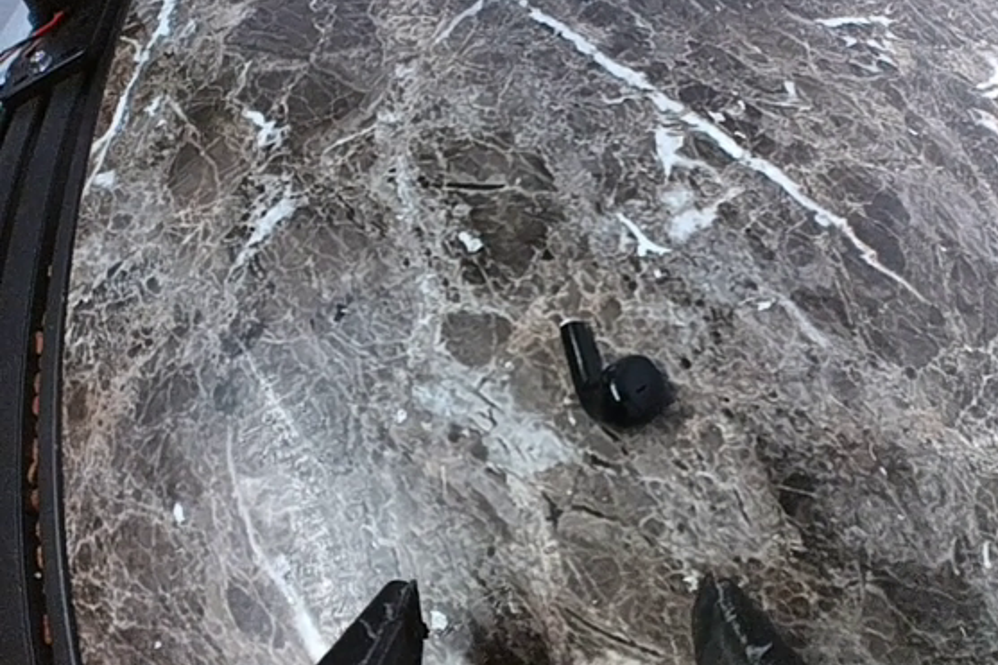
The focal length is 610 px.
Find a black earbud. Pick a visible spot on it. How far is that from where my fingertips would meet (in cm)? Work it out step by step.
Where the fingertips would meet: pixel (558, 610), depth ≈ 9.4 cm
Black earbud: pixel (622, 395), depth ≈ 12.8 cm
Forward = object depth − fingertip depth = 12.8 − 9.4 = 3.4 cm
Right of the fingertips ≈ 1.4 cm
Down from the fingertips ≈ -3.2 cm
Distance = √(forward² + right² + down²) = √(3.4² + 1.4² + (-3.2)²) = 4.9 cm
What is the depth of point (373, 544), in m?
0.123
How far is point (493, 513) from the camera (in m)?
0.126
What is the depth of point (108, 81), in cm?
23.0
